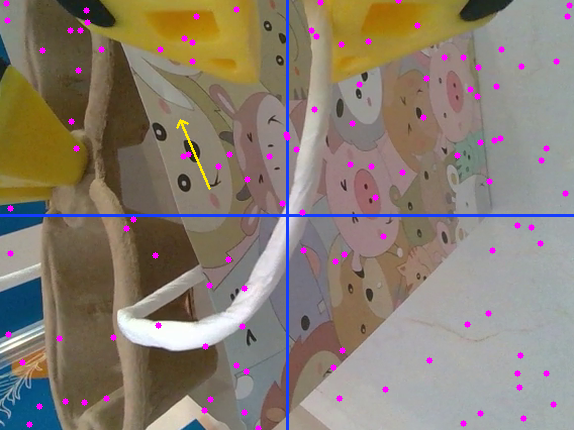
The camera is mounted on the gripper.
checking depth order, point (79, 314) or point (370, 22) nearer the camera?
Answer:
point (370, 22)
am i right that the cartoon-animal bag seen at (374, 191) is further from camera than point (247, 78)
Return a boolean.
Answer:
true
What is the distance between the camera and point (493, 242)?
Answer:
32.7 cm
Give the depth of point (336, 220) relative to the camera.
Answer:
18.1 cm
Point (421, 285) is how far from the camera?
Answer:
39.4 cm
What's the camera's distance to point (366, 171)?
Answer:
19.9 cm
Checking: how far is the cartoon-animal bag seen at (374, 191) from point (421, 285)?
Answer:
22.6 cm
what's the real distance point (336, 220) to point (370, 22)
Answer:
11.9 cm
